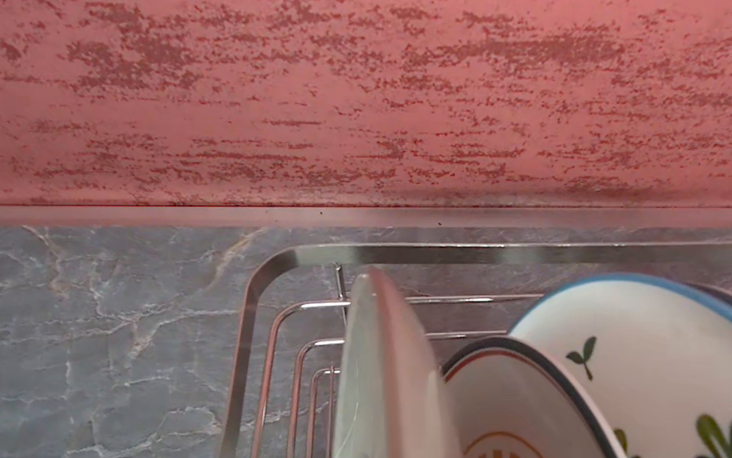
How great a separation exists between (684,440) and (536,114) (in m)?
0.23

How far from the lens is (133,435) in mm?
298

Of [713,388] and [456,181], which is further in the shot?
[456,181]

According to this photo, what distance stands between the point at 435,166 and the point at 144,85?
0.19 metres

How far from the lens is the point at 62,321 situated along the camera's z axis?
0.35 meters

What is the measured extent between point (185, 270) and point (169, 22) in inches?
5.80

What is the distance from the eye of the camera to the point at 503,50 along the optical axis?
285 millimetres

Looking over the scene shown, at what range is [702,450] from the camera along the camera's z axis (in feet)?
0.39

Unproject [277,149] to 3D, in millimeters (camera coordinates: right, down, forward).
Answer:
(-57, -50, 364)

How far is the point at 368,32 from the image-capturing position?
28.6 cm

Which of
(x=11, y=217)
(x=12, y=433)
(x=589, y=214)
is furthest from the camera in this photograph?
(x=11, y=217)

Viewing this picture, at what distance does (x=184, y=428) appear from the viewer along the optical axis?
0.978 feet

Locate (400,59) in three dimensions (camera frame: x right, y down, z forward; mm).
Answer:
(23, -91, 297)

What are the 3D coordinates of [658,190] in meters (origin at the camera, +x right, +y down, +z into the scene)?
(0.235, -0.029, 0.367)

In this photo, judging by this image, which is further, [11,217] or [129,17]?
[11,217]

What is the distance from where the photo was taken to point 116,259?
1.216 ft

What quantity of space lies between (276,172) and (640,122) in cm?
25.8

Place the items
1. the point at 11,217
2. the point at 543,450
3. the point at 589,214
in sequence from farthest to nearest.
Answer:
the point at 11,217 > the point at 589,214 > the point at 543,450

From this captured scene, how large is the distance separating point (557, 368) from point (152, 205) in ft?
1.12

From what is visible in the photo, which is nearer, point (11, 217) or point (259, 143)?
point (259, 143)

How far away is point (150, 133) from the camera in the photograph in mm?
361

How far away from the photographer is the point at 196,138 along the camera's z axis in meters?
0.36

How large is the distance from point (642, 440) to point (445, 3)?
219 mm
